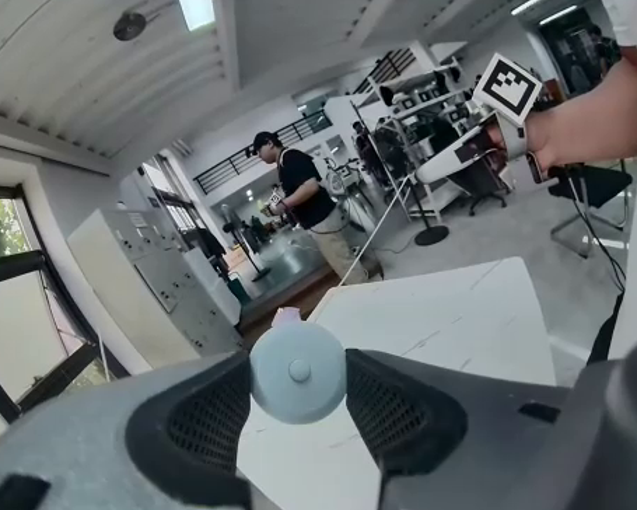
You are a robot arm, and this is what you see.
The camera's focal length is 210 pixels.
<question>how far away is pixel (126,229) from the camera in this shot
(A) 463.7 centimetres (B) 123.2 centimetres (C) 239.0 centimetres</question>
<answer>B</answer>
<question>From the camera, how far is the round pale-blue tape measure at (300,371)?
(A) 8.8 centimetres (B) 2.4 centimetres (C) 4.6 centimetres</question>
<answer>A</answer>
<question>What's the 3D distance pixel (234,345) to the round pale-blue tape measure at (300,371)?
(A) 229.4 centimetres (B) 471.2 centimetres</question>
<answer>A</answer>
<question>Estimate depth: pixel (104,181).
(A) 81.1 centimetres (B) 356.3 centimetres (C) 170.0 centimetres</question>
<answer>C</answer>
